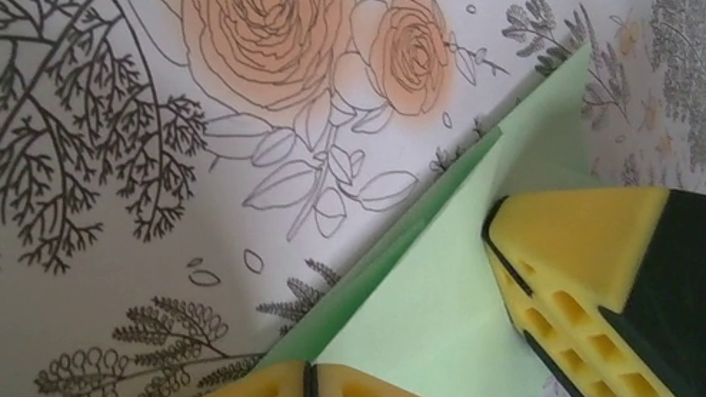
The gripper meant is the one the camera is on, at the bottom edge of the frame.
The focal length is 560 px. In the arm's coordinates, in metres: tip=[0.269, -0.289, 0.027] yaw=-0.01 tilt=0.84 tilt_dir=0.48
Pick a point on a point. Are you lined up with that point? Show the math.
Point: pixel (438, 316)
Spot straight below the gripper: (261, 369)
Offset right in the image ~ 0.055 m
Offset up in the image ~ -0.003 m
Image right, in the arm's axes = (cos(yaw), sin(yaw)) = (cos(-0.01), sin(-0.01)) = (1.000, -0.010)
Image up, in the arm's axes = (-sin(yaw), cos(yaw)) = (0.010, 1.000)
Move = offset right * image right + offset up * image up = 0.055 * (1.000, -0.010) + (-0.003) * (0.010, 1.000) = (0.055, -0.004) m
New position = tip + move = (0.269, -0.289) + (0.055, -0.004) = (0.324, -0.293) m
Length of the move = sqrt(0.055**2 + (-0.004)**2) = 0.055 m
Lined up (within 0.02 m)? 0.055 >= 0.02, so no
